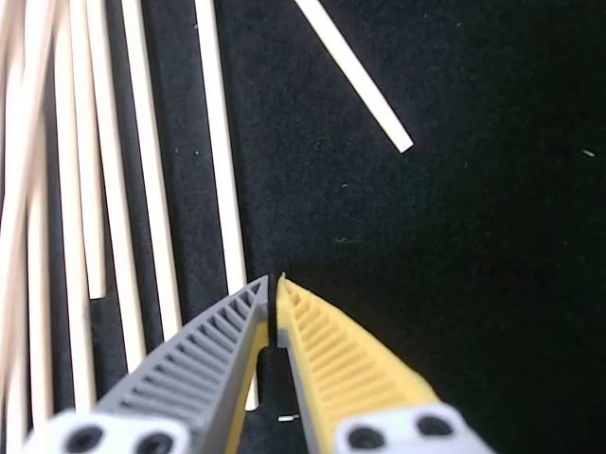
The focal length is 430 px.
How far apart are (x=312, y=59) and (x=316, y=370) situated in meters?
0.100

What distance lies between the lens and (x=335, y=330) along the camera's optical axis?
0.340 feet

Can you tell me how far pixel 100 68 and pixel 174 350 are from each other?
104mm

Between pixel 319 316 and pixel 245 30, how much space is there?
0.323ft

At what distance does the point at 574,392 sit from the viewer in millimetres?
132

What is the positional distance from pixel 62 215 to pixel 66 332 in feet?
0.132

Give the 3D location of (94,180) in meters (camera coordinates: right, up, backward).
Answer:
(-0.068, 0.014, -0.147)

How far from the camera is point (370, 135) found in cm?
14.1

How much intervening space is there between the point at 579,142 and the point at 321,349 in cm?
10.6

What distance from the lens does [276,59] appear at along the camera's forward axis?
0.475 feet

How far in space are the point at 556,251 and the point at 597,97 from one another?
0.050m

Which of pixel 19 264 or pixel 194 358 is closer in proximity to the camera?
pixel 194 358

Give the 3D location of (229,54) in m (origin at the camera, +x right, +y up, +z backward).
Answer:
(-0.021, 0.057, -0.146)

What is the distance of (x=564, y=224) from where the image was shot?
135 mm

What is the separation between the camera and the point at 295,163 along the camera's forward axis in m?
0.143

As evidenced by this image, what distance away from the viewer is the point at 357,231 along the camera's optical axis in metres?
0.140

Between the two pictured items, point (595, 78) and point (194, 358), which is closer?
point (194, 358)

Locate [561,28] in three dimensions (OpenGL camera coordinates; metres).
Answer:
(0.086, 0.062, -0.138)

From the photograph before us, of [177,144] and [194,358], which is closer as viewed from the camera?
[194,358]

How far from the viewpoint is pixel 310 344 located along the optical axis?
0.100m

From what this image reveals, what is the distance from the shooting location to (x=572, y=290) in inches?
5.27
